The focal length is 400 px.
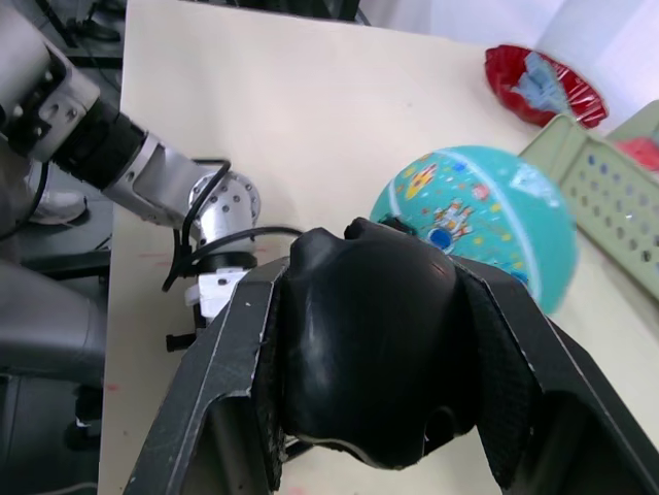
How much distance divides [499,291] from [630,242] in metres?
0.49

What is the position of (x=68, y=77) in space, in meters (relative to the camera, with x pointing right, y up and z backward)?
(-0.171, 0.107, -0.261)

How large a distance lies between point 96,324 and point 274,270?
0.49 meters

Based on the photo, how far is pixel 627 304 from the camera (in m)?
0.47

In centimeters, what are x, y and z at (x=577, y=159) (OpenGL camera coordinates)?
(29.6, 9.7, -47.6)

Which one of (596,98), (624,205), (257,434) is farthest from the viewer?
(596,98)

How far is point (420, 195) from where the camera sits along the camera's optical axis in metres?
0.29

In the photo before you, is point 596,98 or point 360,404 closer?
point 360,404

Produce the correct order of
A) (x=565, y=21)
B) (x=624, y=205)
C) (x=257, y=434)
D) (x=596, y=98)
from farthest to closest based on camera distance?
(x=565, y=21) > (x=596, y=98) > (x=624, y=205) > (x=257, y=434)

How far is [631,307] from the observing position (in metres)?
0.46

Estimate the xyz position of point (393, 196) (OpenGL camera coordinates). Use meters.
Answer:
(0.051, 0.035, -0.318)

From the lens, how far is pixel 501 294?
70 millimetres

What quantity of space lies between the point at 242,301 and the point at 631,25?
948 millimetres

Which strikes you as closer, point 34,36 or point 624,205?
point 34,36

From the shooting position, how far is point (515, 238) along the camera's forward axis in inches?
10.44

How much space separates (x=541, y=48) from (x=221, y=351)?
105.6 cm

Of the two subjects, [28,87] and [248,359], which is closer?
[248,359]

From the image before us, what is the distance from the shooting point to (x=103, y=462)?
0.27 meters

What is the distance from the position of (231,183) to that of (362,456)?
27.6cm

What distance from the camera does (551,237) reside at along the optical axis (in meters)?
0.28

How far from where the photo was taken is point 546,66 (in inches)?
28.40

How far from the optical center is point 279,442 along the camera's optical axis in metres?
0.07

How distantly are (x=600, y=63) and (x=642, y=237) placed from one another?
50.6 centimetres
